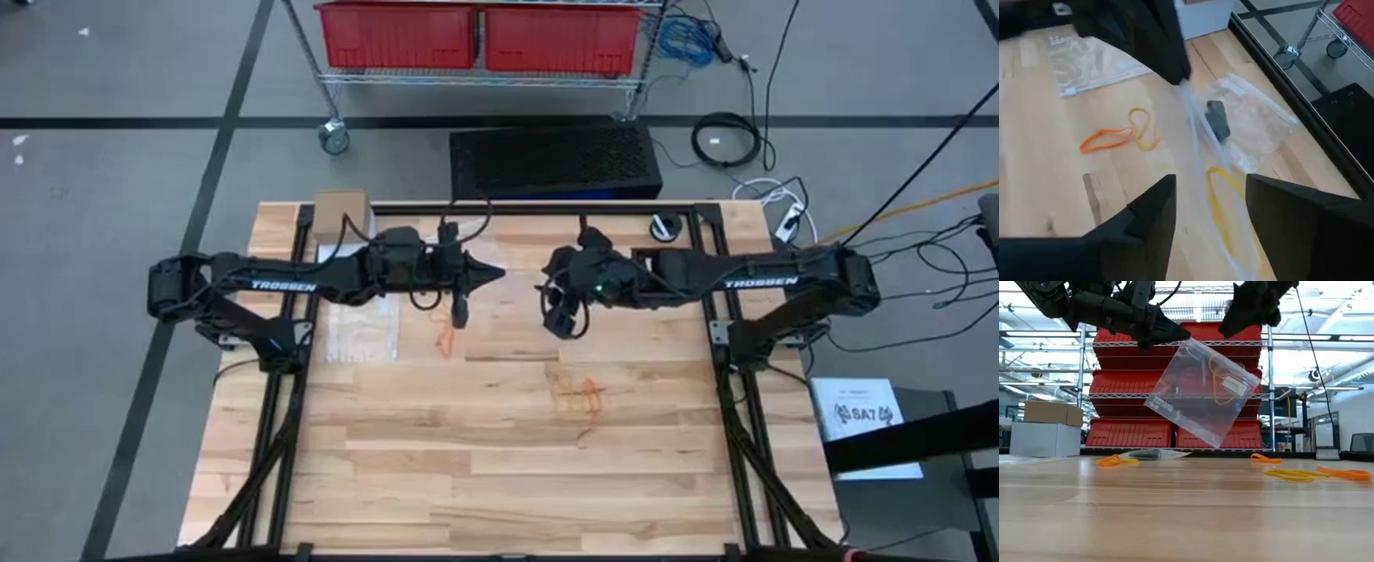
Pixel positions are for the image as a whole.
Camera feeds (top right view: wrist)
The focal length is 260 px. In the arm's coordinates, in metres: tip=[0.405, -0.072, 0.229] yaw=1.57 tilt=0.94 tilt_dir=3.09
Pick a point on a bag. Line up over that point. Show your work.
Bag: pixel (1220, 193)
Where the gripper would land: (1181, 263)
Gap right in the image ≈ 0.054 m
Gap up in the image ≈ 0.089 m
Image right, in the arm's axes = (cos(yaw), sin(yaw)) = (cos(1.57), sin(1.57)) = (0.001, 1.000)
Image up, in the arm's axes = (-sin(yaw), cos(yaw)) = (-1.000, 0.001)
Move = gap right × image right + gap up × image up = 0.054 × (0.001, 1.000) + 0.089 × (-1.000, 0.001) = (-0.089, 0.054) m
New position = tip + move = (0.405, -0.072) + (-0.089, 0.054) = (0.316, -0.018) m
Distance to move = √((-0.089)² + 0.054²) = 0.104 m
Lined up already (within 0.02 m)? 0.104 ≥ 0.02, so no
